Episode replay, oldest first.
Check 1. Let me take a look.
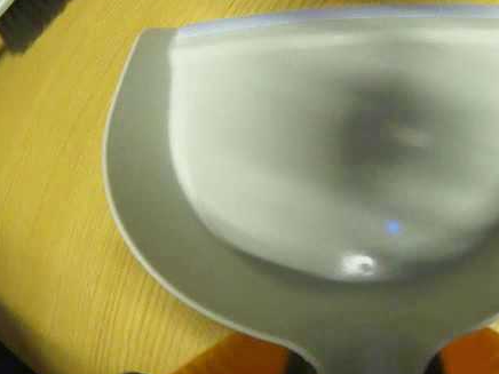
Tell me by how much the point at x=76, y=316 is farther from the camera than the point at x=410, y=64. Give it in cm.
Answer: 3.9 cm.
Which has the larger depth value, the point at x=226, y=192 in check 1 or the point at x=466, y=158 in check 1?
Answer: The point at x=226, y=192 in check 1.
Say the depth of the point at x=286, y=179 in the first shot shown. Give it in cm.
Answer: 16.8 cm.
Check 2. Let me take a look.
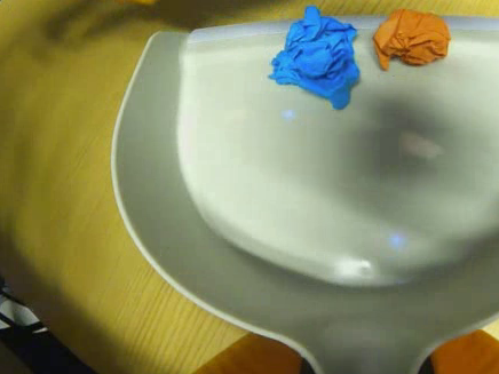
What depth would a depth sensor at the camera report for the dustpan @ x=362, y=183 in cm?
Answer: 15.9 cm.
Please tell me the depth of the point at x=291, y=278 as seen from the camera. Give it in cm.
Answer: 15.1 cm.
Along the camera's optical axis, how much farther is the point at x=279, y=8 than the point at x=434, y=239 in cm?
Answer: 8.5 cm.
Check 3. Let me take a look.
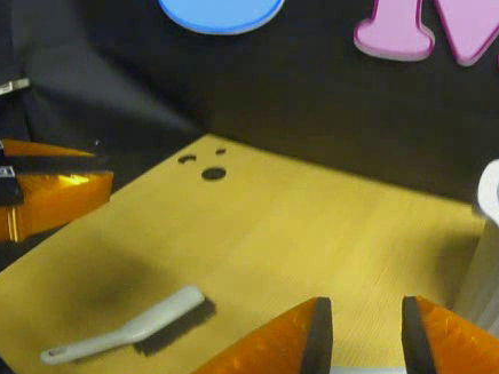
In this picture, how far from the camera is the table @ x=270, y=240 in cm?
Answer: 57.9 cm.
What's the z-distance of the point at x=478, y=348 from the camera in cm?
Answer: 10.0 cm.
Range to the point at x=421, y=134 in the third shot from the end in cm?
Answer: 14.9 cm.
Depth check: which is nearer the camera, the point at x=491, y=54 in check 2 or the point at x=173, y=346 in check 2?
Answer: The point at x=491, y=54 in check 2.
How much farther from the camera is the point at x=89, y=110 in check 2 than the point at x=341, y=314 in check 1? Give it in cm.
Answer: 13.0 cm.
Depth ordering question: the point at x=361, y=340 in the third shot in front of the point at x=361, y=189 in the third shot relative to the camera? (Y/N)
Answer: Y.
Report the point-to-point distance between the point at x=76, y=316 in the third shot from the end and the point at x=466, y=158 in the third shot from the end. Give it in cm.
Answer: 23.3 cm.
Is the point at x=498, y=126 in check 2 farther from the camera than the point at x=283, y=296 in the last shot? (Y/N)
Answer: N.
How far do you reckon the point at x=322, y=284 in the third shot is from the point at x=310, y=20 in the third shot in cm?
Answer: 44.0 cm.
